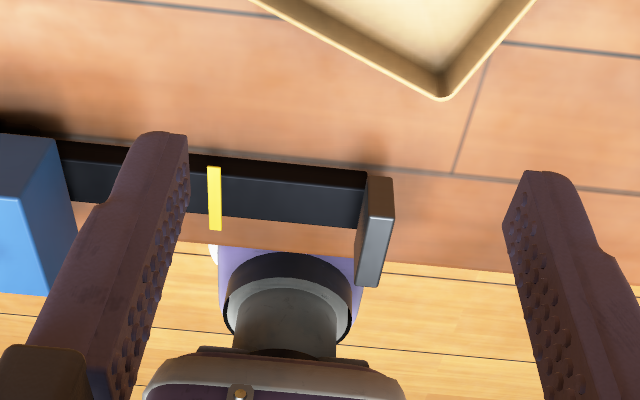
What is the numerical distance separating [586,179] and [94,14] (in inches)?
11.55

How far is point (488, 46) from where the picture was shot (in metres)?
0.280

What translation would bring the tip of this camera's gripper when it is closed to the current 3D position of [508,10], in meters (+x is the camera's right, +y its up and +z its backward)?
(0.079, 0.082, -0.147)

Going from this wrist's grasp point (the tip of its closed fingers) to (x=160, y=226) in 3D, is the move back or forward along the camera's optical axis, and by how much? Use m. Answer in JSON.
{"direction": "back", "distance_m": 0.023}

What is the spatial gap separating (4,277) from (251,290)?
235mm

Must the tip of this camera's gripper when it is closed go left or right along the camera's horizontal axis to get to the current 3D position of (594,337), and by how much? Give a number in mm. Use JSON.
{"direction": "right", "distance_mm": 36}

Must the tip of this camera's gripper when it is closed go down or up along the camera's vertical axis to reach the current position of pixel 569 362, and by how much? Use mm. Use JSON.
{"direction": "down", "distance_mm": 30}

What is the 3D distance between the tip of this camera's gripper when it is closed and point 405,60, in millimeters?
192

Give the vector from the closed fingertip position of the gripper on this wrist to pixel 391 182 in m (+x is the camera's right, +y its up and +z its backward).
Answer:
(0.034, 0.006, -0.215)

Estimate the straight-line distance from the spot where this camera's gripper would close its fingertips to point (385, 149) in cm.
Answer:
23.2

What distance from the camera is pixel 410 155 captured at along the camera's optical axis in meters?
0.361

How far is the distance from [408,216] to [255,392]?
16.3 centimetres

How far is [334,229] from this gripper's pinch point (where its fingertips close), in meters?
0.277

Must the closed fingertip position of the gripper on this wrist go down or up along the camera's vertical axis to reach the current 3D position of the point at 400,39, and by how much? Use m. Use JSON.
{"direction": "up", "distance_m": 0.076}

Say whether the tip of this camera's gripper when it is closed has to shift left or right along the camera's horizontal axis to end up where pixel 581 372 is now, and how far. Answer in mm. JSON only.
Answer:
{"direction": "right", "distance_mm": 33}

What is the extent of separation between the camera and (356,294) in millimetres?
587

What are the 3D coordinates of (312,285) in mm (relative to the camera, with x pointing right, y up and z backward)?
(-7, -75, -531)

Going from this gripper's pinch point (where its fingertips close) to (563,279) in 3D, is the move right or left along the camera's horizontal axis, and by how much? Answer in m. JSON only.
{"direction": "right", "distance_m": 0.034}

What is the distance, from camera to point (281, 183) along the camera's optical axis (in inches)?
14.04

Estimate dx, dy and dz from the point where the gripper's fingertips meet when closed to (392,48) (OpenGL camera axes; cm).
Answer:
(3.0, 7.2, -17.6)
